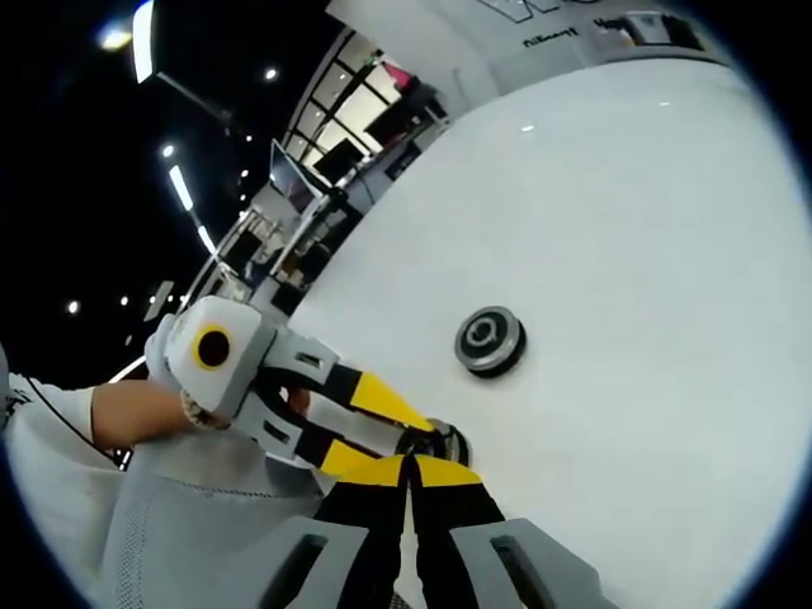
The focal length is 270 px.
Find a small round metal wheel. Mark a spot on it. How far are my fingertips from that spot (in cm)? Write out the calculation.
Where the fingertips would meet: at (417, 445), depth ≈ 12.5 cm
Small round metal wheel: at (491, 339), depth ≈ 14.5 cm
Forward = object depth - fingertip depth = 14.5 - 12.5 = 2.0 cm
Right of the fingertips ≈ 4.2 cm
Down from the fingertips ≈ -5.2 cm
Straight-line distance = sqrt(forward^2 + right^2 + down^2) = sqrt(2.0^2 + 4.2^2 + (-5.2)^2) = 7.0 cm
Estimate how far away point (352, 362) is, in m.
0.277
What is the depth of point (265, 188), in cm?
391.8
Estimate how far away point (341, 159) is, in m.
2.219
